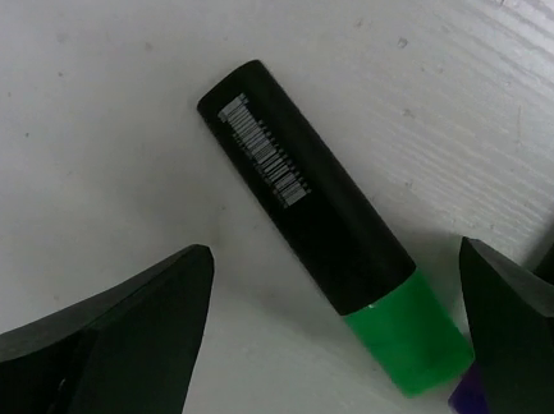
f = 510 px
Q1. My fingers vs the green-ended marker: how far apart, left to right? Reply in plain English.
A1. The TCP must translate sideways to align with the green-ended marker, by 3 mm to the right.

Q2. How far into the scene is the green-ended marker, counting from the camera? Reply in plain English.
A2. The camera's distance to the green-ended marker comes out to 136 mm.

